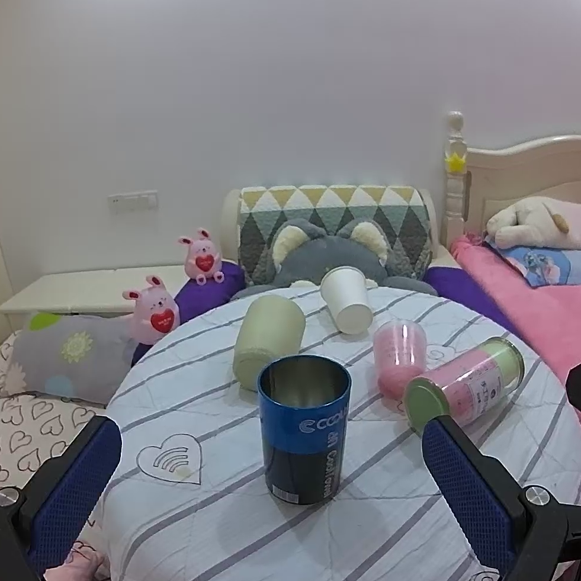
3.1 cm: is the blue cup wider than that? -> Yes.
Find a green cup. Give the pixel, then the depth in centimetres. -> [269, 342], 39.2 cm
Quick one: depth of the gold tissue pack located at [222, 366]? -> I can't find the gold tissue pack in this picture.
